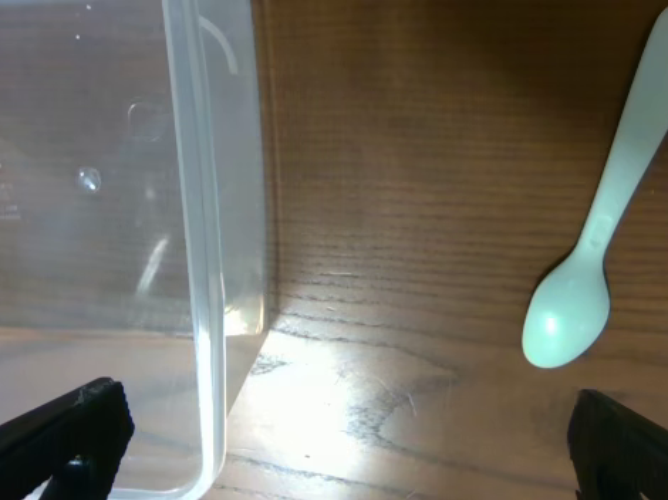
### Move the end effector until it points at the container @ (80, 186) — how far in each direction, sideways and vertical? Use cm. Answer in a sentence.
Shift it 12.8 cm to the left and 0.9 cm up.

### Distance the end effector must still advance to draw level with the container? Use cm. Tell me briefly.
About 14.2 cm, forward only.

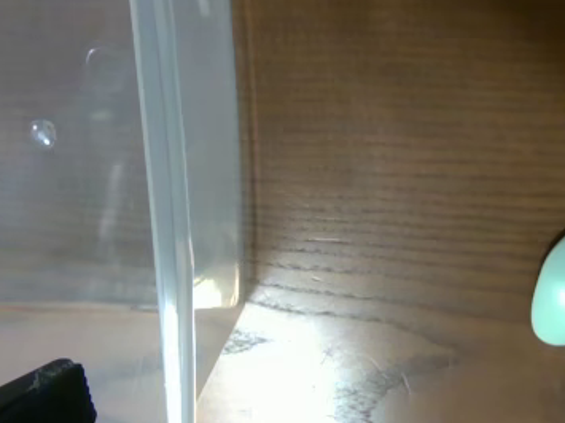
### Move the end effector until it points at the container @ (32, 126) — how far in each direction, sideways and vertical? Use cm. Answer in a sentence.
Shift it 12.8 cm to the left and 1.7 cm up.

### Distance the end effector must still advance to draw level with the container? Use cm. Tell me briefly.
About 14.3 cm, forward only.

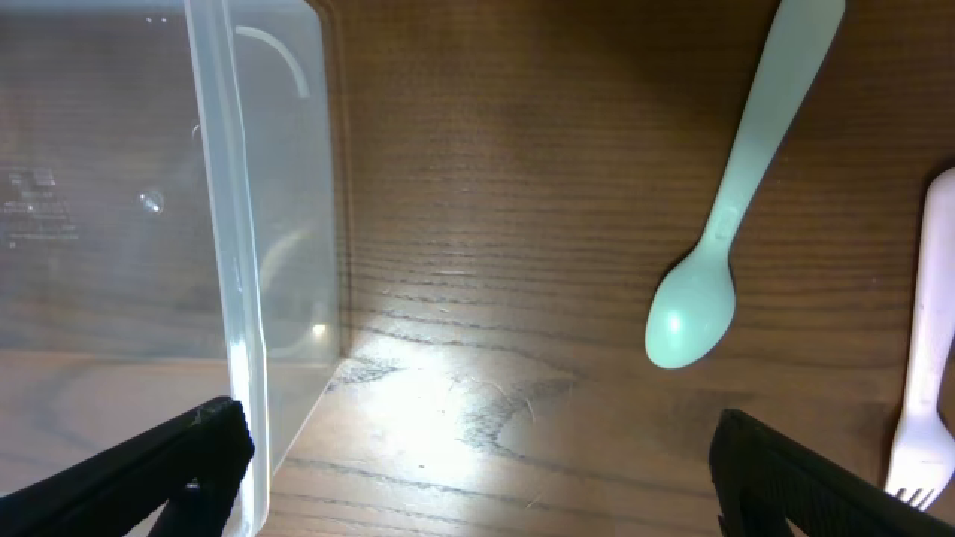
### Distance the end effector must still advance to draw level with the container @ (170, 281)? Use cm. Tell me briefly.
About 13.1 cm, forward only.

